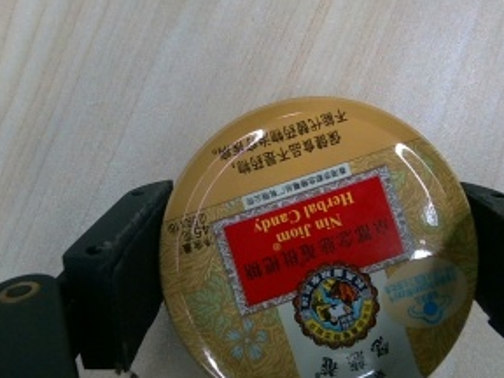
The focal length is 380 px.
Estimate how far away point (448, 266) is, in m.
0.077
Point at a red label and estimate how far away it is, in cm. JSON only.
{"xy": [333, 228], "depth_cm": 8.4}
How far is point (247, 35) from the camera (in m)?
0.111
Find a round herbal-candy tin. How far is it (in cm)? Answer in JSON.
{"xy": [317, 252], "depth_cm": 8.4}
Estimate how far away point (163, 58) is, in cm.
10.9
